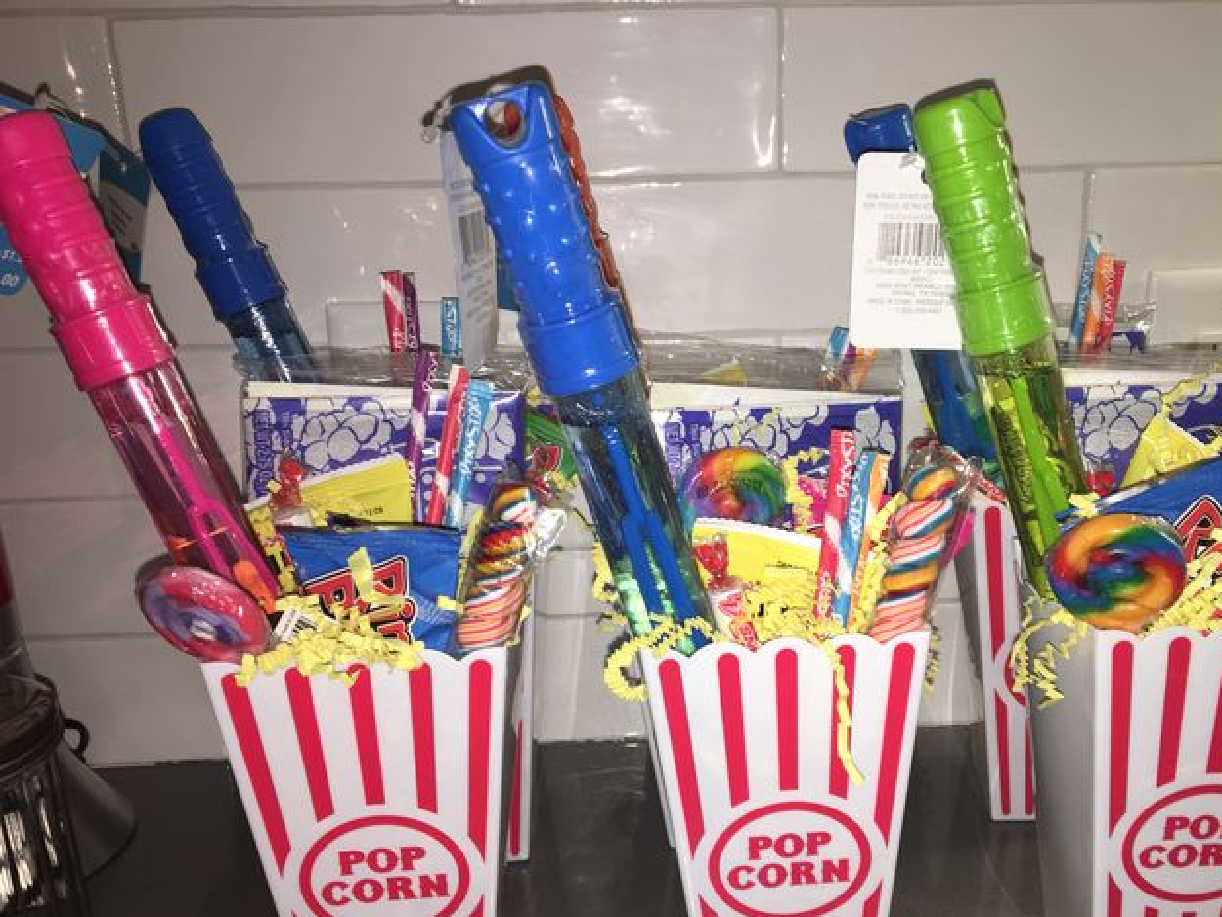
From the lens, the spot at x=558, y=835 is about 0.881 m away.
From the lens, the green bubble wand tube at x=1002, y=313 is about 0.673 m away.
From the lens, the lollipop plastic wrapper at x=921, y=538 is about 0.663 m away.
